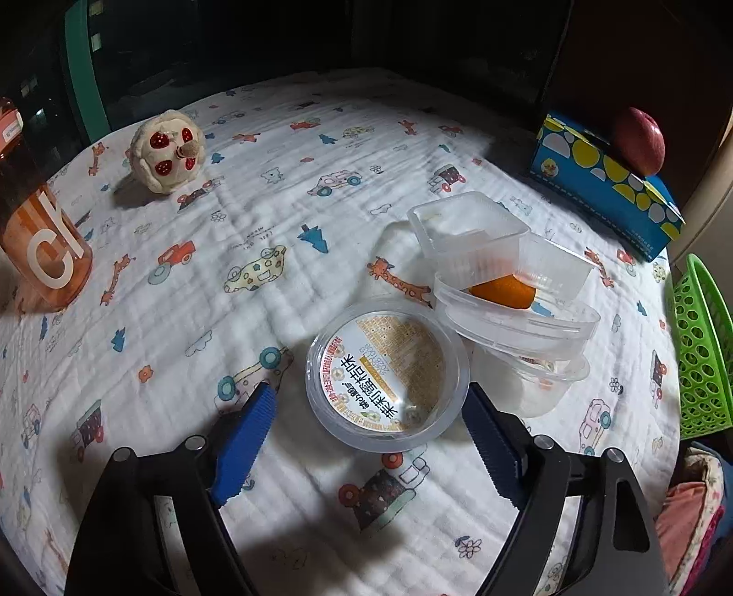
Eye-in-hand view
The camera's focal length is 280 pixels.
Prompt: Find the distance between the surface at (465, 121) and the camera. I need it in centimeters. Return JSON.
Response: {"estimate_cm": 35.7}

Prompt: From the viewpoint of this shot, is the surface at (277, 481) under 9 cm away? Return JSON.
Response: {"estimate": false}

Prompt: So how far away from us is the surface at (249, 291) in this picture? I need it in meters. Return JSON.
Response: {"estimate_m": 0.169}

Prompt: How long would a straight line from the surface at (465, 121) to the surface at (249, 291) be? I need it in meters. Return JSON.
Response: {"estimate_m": 0.419}

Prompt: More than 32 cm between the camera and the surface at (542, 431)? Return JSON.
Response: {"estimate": false}

